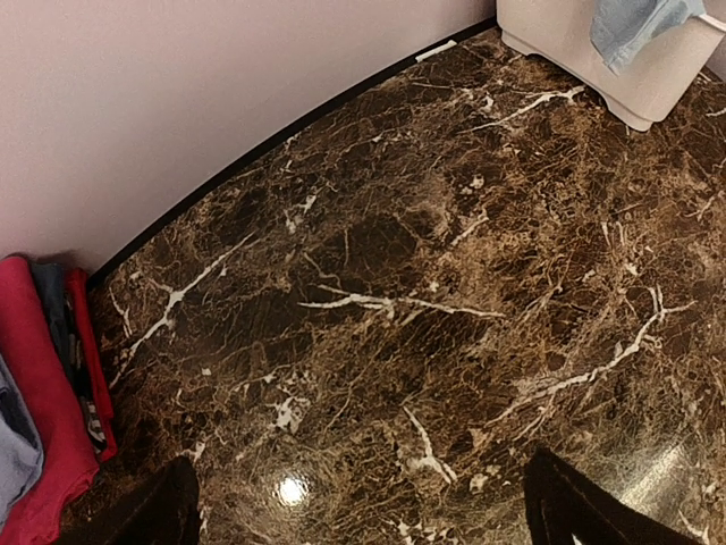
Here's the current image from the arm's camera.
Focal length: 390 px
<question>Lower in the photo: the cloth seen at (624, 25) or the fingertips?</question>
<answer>the fingertips</answer>
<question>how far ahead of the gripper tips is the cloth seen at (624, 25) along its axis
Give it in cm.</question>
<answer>21.7</answer>
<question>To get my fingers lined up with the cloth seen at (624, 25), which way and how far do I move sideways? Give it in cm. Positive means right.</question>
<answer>21.5</answer>
